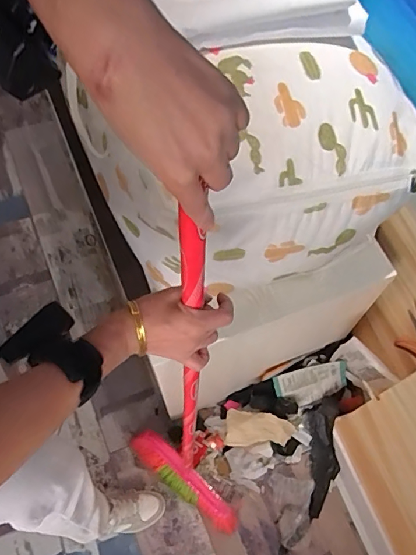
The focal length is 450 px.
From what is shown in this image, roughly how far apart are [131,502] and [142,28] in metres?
1.014

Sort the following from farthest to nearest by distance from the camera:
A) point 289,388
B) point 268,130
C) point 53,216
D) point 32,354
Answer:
1. point 53,216
2. point 289,388
3. point 268,130
4. point 32,354

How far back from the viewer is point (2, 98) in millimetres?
1662

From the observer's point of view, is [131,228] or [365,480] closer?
[131,228]

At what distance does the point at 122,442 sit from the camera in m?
1.127

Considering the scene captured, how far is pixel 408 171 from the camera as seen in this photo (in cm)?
65.3

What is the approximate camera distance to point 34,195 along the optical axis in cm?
149.4

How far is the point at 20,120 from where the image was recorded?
1621mm

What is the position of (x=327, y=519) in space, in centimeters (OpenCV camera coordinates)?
(30.1, 60.7, 105.6)

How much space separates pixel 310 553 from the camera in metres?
1.017

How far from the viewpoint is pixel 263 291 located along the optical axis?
0.827 meters

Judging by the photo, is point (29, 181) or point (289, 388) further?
point (29, 181)

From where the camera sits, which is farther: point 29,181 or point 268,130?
point 29,181

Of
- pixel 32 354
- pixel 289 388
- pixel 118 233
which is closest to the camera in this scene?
pixel 32 354

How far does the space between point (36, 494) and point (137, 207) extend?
0.420 m

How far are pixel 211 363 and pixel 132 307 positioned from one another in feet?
2.363

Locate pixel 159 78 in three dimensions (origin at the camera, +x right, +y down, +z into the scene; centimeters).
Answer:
(-2.5, -10.0, 24.9)

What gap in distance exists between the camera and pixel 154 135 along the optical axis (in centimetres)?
26.3

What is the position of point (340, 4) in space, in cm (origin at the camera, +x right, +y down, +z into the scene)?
(17.0, -34.3, 63.2)

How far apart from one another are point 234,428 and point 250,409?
65mm

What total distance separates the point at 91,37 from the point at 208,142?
0.251 ft

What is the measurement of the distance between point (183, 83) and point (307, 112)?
40.1 centimetres

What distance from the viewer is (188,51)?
259 mm
